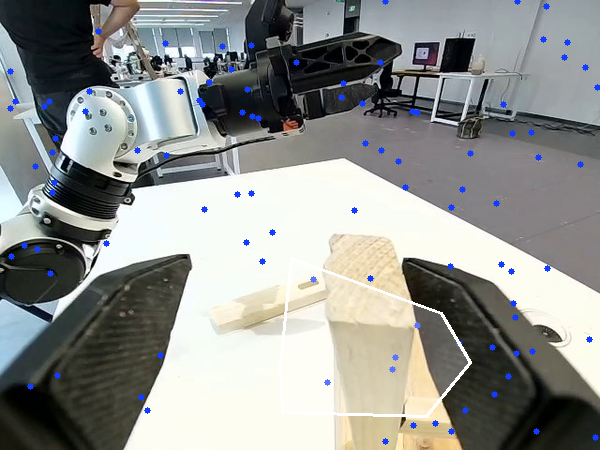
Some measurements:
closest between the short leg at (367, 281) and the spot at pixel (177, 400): The short leg at (367, 281).
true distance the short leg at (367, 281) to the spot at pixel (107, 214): 262 millimeters.
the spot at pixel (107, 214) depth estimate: 258 millimeters.
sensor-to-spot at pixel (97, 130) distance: 221 millimeters.
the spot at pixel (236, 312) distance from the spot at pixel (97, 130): 227 millimeters.
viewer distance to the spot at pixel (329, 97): 234 millimeters.
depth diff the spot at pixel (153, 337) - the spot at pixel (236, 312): -270 millimeters.
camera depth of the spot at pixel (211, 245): 495 millimeters.
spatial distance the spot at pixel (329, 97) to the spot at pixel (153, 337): 224 millimeters.
